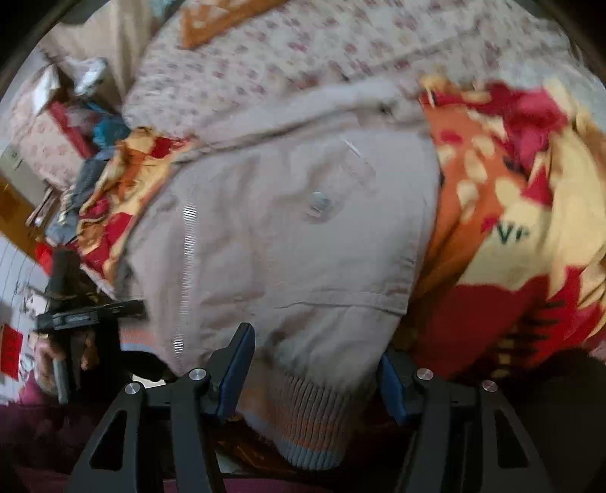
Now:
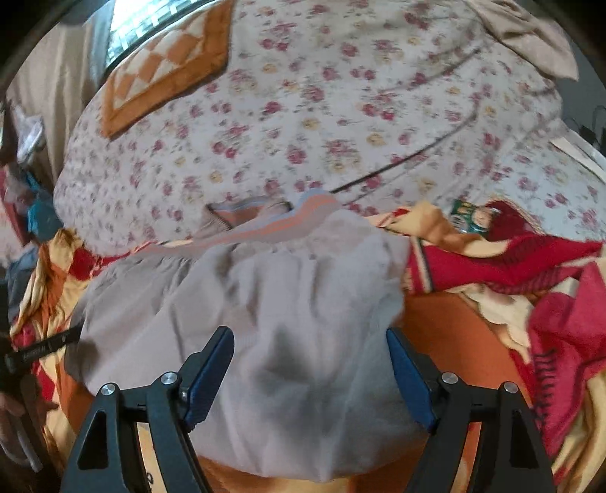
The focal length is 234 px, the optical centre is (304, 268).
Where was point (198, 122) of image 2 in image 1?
[274, 31]
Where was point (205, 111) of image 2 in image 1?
[280, 24]
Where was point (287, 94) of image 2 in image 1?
[341, 13]
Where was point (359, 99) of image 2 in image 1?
[392, 18]
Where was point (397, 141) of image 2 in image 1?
[419, 41]
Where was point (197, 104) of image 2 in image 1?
[272, 20]
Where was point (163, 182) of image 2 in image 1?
[247, 71]
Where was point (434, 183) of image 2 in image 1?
[447, 67]
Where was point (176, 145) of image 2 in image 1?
[257, 46]
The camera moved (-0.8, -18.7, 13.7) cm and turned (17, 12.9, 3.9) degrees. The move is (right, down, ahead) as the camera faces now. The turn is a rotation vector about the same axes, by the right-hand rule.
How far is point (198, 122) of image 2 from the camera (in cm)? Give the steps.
Same point in image 1: (274, 31)
Lens distortion: too large to triangulate
Depth by eye ≈ 33.5 cm
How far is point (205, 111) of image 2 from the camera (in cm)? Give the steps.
Same point in image 1: (280, 24)
Lens distortion: too large to triangulate
Depth by eye ≈ 32.8 cm
